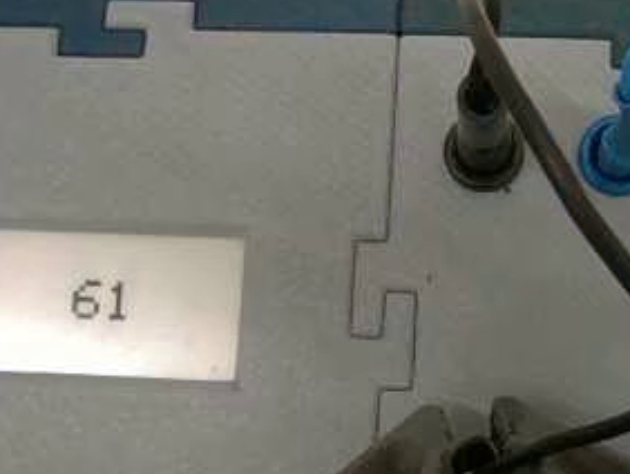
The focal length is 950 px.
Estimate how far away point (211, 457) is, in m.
0.16
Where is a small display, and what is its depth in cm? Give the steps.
Location: (90, 302)
Endpoints: (98, 374), (105, 233)
Span in the image = sqrt((105 - 98)^2 + (374 - 233)^2) = 141 px
Actual span: about 2.5 cm
Depth = focal length * actual span / span in the image = 950 * 2.5 / 141 = 16.8 cm
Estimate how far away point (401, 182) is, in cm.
16.8
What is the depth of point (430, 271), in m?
0.17
